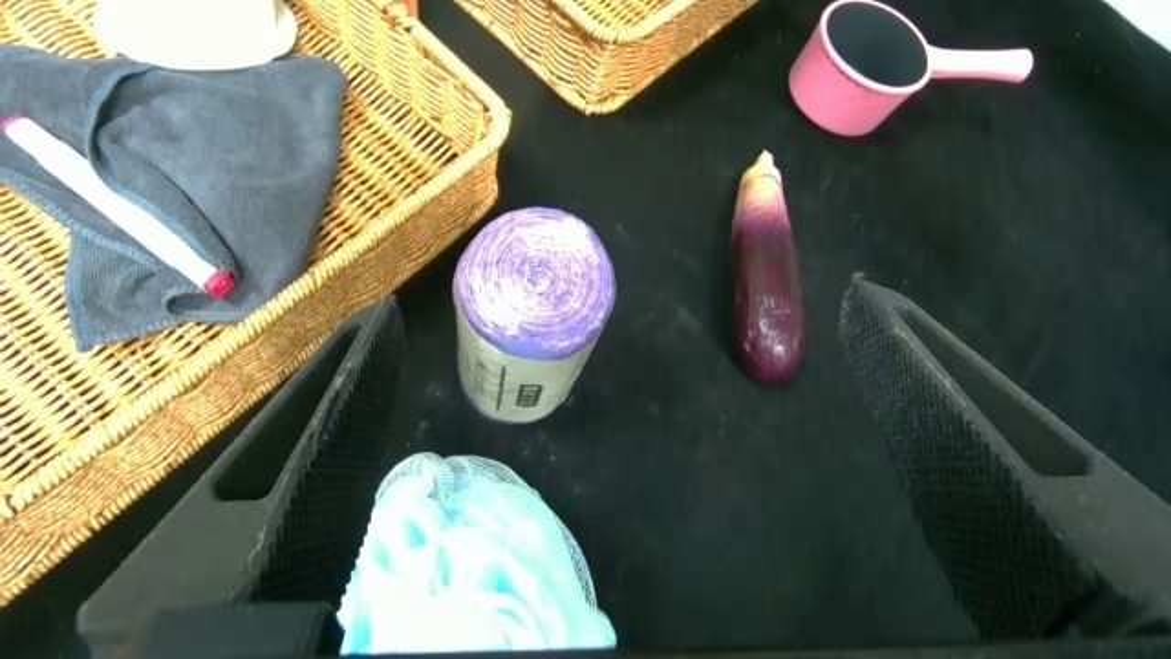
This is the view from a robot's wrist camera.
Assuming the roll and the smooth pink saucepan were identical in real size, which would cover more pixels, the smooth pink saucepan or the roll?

The roll

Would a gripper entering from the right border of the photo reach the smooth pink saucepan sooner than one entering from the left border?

Yes

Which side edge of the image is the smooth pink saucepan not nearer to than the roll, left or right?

Left

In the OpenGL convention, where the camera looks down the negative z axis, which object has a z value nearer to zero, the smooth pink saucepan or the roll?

The roll

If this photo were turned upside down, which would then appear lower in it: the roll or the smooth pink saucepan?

The smooth pink saucepan

